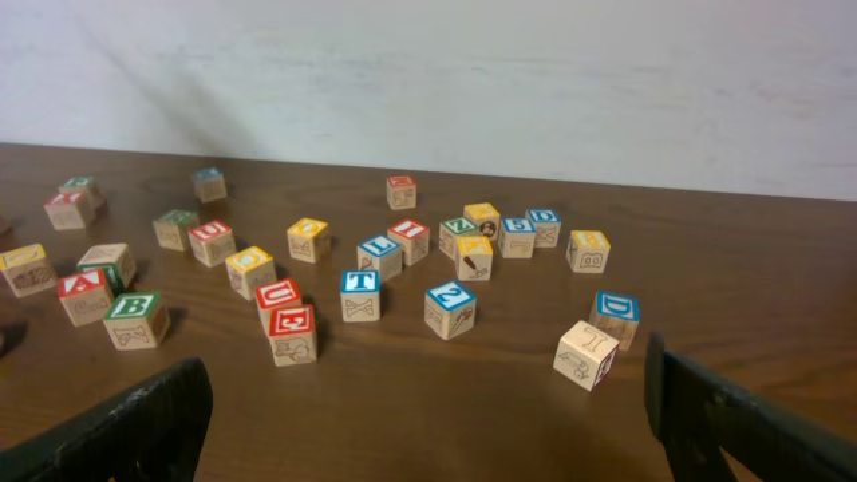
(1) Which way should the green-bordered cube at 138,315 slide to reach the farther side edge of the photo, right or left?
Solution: Right
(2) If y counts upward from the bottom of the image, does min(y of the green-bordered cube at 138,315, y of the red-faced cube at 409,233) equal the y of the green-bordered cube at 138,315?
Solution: Yes
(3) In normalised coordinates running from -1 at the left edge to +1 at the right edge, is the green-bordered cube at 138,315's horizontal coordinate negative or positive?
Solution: Negative
